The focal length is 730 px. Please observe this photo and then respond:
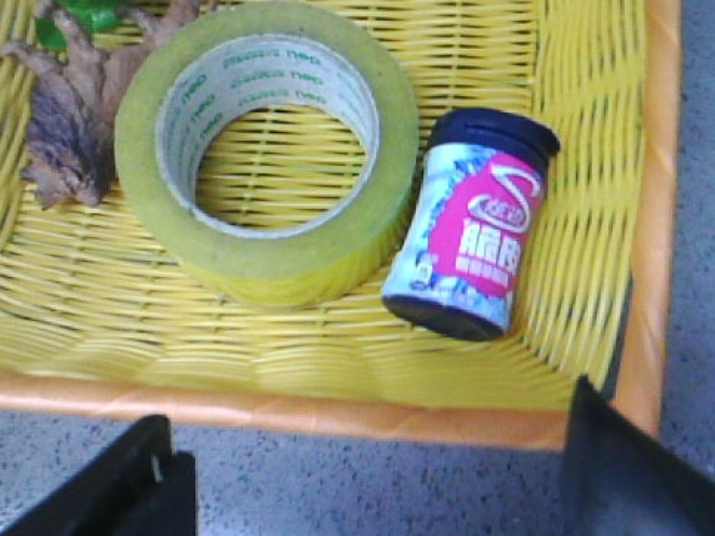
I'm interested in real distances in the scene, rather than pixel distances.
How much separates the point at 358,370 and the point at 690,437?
133mm

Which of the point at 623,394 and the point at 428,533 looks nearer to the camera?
the point at 623,394

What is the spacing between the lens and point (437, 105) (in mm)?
324

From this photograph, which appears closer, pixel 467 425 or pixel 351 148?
pixel 467 425

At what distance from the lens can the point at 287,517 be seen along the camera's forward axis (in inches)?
11.07

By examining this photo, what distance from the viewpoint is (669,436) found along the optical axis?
0.938ft

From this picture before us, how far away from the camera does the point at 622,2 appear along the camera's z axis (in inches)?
11.04

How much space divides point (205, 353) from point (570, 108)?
17.5 centimetres

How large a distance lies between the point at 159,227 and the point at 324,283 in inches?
2.45

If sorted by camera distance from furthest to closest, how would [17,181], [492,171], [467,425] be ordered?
[17,181] > [492,171] > [467,425]

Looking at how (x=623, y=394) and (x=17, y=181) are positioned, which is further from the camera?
(x=17, y=181)

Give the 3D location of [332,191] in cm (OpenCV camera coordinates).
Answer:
(-1.1, -3.3, 31.4)

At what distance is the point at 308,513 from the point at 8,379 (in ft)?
0.391

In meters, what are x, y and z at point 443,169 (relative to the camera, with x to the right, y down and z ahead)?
(0.032, -0.036, 0.268)

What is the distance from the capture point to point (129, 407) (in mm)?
228

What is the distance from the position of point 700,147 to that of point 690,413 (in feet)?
0.382

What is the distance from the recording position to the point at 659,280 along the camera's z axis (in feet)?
0.788

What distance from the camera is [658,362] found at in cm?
23.4

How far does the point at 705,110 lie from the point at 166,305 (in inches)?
9.83

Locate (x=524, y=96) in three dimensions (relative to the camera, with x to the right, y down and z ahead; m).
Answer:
(0.074, -0.076, 0.324)

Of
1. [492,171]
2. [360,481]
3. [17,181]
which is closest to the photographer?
[492,171]

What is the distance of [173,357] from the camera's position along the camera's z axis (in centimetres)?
27.5

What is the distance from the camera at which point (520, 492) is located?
281mm
